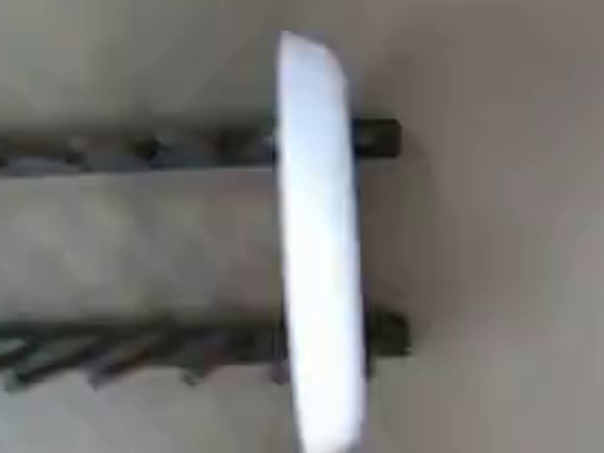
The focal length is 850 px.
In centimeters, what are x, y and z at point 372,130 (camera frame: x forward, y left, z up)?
(45.8, -3.8, 5.0)

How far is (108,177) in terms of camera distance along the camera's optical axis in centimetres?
49.2

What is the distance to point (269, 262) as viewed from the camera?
48.1cm

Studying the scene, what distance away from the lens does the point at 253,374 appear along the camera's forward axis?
0.485 meters

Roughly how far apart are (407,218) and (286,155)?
187 millimetres

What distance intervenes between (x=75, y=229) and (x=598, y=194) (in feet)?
0.950

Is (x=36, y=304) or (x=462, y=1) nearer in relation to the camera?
(x=462, y=1)

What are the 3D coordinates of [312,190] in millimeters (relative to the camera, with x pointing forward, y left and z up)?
(294, -5, 12)

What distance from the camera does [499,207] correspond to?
46.4cm

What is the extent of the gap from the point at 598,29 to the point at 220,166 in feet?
0.711

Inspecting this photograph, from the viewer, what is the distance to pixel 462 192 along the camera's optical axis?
467 millimetres

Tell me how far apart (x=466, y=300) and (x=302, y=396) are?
188 mm

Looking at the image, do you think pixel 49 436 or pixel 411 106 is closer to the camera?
pixel 411 106

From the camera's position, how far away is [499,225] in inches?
18.28

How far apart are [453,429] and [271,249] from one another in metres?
0.145

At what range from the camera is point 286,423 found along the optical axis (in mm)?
483

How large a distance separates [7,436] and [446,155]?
0.972 feet

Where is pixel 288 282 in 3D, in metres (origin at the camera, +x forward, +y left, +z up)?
(0.293, 0.004, -0.019)

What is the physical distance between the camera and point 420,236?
470 millimetres

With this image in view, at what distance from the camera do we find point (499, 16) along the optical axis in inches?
18.16

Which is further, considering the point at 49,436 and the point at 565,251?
the point at 49,436
